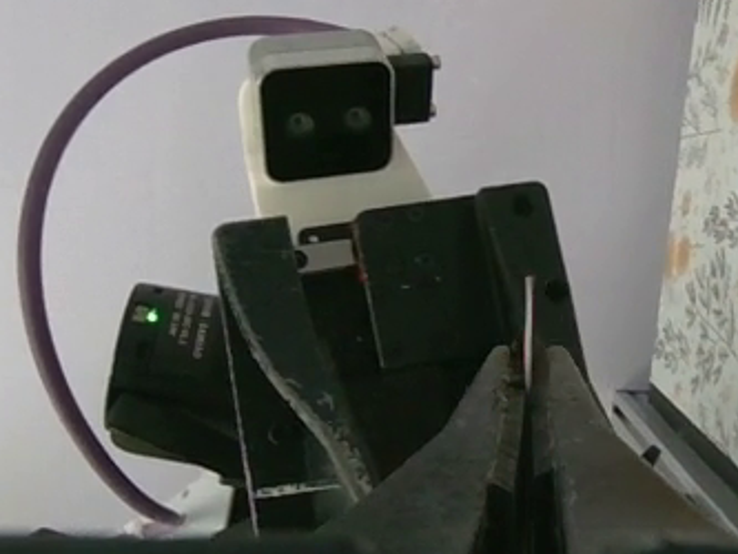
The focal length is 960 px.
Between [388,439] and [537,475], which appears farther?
[388,439]

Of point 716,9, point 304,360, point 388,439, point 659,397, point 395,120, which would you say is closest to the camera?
point 304,360

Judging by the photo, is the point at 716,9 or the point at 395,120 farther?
the point at 716,9

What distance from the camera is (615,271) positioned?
815 millimetres

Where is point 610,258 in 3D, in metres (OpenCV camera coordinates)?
(0.210, -0.016, 0.813)

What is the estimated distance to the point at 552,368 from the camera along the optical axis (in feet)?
0.43

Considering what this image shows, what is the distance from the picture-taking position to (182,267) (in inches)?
32.26

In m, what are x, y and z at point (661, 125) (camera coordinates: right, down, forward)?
(0.250, -0.130, 0.791)

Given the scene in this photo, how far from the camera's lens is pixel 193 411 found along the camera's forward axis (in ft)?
1.20

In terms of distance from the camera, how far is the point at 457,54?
2.584 feet

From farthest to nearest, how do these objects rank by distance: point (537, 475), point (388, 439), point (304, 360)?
point (388, 439)
point (304, 360)
point (537, 475)

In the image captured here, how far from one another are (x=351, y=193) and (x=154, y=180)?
1.709 feet

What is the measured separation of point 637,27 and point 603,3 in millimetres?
35

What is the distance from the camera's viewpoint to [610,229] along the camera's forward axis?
809 mm

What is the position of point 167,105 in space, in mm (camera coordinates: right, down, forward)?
(-156, -138, 799)

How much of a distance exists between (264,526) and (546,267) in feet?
0.36

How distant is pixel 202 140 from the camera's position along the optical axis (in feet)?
2.64

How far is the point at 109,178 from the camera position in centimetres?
80.9

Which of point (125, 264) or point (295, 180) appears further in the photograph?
point (125, 264)

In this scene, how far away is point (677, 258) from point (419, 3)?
0.29 metres

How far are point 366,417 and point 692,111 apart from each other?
1.612ft

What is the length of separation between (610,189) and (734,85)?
0.21 m

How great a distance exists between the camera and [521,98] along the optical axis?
31.18 inches
